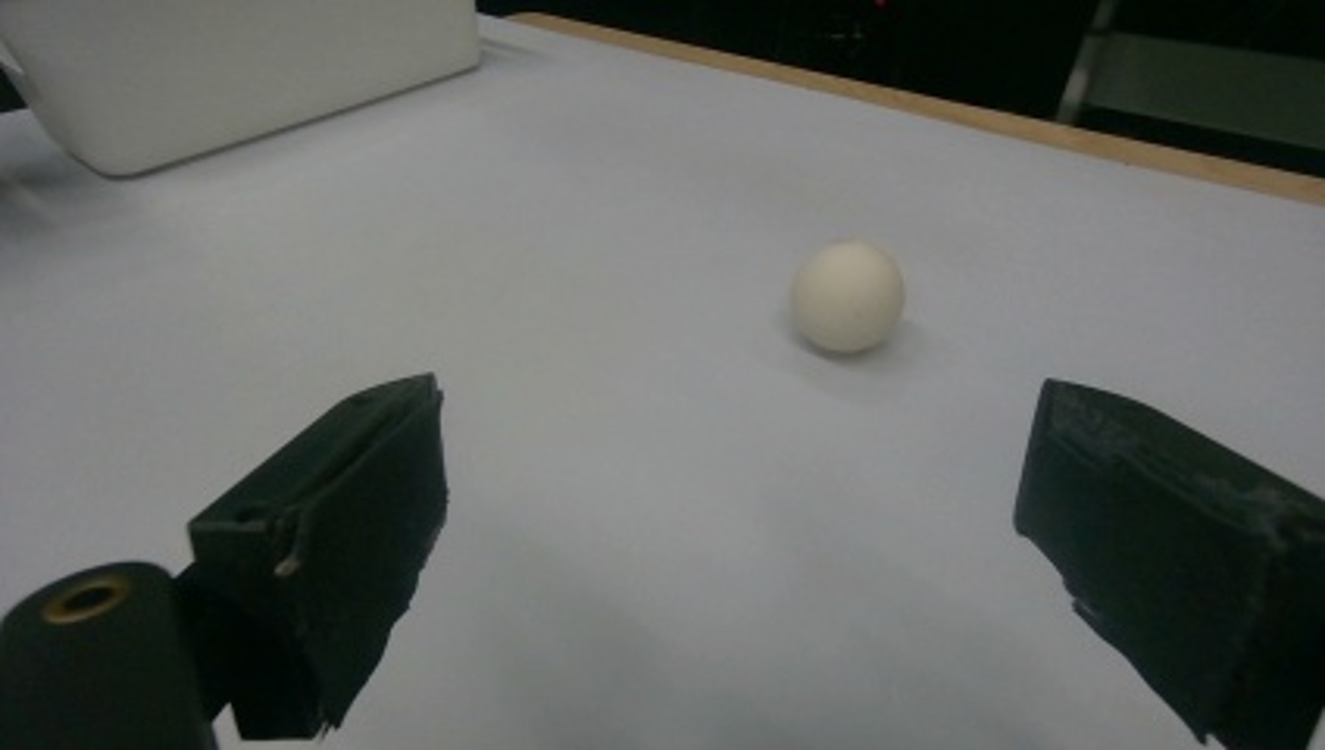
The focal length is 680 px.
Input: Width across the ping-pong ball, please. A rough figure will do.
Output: around 4 cm
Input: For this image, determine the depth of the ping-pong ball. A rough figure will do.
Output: around 23 cm
